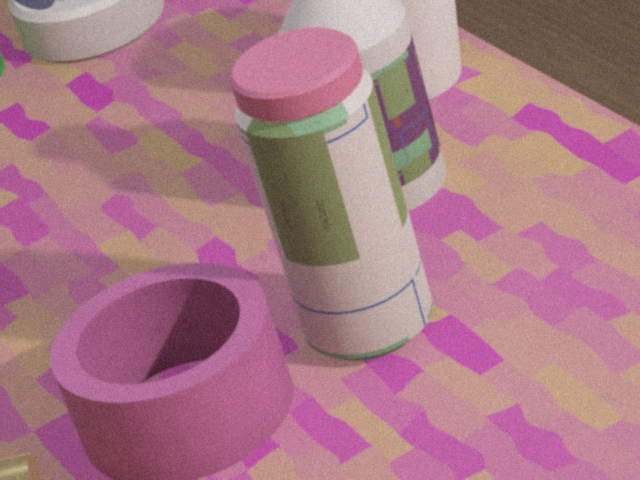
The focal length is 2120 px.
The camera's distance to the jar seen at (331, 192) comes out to 91.1 cm.
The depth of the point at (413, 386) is 94.3 cm.
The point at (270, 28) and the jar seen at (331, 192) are 36.7 cm apart.
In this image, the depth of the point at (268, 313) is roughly 93.9 cm.
